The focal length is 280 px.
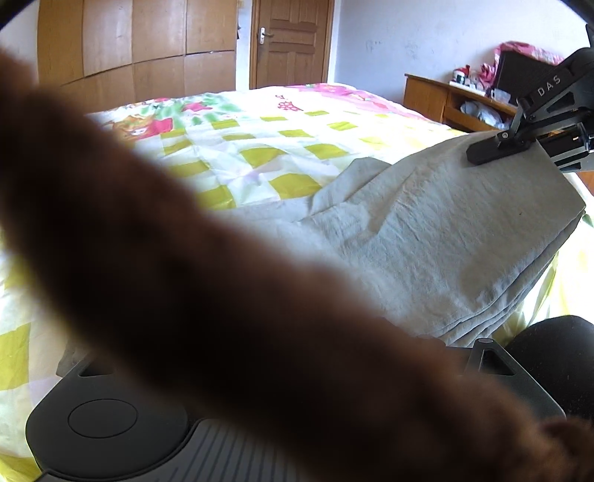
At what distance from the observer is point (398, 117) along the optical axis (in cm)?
74.7

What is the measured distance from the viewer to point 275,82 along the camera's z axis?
2575 millimetres

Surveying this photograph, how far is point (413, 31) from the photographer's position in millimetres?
1595

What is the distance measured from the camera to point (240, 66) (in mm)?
2312

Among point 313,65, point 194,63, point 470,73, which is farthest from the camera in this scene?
point 313,65

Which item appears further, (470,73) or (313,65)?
(313,65)

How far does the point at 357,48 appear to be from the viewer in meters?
2.27

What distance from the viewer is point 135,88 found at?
1.60m

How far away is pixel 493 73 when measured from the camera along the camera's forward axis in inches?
43.55

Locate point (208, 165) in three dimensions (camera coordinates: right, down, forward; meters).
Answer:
(-0.123, -0.123, 0.354)

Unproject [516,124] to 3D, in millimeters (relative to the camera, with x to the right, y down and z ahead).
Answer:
(150, -89, 130)

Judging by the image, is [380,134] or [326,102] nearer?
[380,134]

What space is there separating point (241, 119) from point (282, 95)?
1.106 ft

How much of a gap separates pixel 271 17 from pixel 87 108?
6.501 ft

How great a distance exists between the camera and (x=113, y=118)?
2.234ft

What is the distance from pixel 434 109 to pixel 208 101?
4.158ft

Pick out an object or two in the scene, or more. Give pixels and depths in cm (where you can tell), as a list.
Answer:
- light grey pants (438, 237)
- cluttered wooden desk (442, 96): 124.0 cm
- wooden wardrobe (141, 48): 141.6 cm
- door (290, 41): 231.0 cm
- checked bed cover (282, 148)

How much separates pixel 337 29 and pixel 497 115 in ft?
7.89
